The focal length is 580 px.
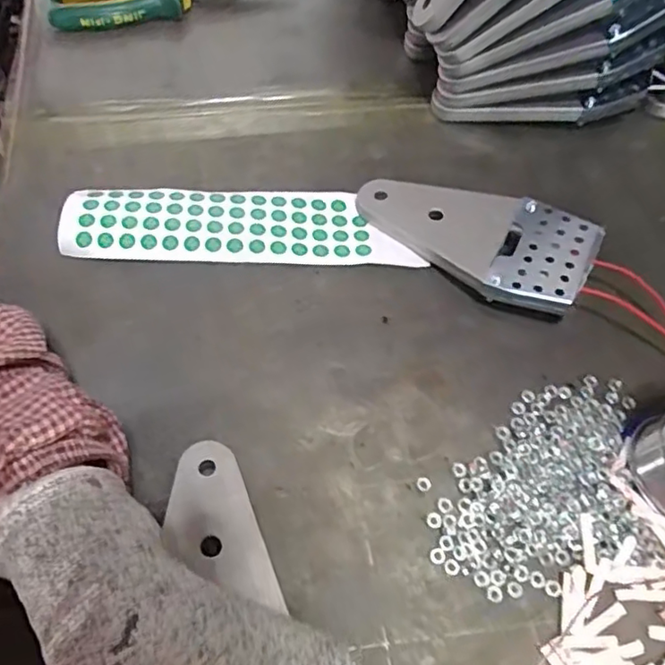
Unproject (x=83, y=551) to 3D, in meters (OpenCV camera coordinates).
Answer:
(-0.082, 0.072, 0.189)

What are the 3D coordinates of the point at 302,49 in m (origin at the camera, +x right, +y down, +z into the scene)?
(-0.023, -0.219, 0.438)

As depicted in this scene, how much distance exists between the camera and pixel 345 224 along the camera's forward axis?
1.208 ft

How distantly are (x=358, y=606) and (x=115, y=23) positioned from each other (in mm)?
443

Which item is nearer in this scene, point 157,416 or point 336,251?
point 157,416

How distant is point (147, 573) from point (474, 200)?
0.274 meters

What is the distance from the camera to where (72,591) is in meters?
0.180

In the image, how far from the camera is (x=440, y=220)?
35.8 cm

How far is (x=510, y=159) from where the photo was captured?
410mm

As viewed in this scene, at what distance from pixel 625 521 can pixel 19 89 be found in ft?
1.528

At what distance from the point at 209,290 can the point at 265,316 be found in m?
0.036

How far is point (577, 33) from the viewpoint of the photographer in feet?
1.183

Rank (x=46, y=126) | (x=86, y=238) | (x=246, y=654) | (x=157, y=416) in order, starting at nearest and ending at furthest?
(x=246, y=654) → (x=157, y=416) → (x=86, y=238) → (x=46, y=126)

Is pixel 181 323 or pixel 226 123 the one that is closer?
pixel 181 323

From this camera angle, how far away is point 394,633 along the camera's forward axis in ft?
0.896

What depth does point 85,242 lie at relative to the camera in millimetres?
337

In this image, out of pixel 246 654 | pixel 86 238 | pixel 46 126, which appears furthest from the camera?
pixel 46 126

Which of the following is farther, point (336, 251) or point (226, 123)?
point (226, 123)

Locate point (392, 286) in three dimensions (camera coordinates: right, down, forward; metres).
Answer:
(0.034, -0.028, 0.350)

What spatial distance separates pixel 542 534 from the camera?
0.295 m

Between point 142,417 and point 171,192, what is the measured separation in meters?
0.147

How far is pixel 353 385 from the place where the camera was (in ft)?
1.057

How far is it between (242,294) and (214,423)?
7.8 cm
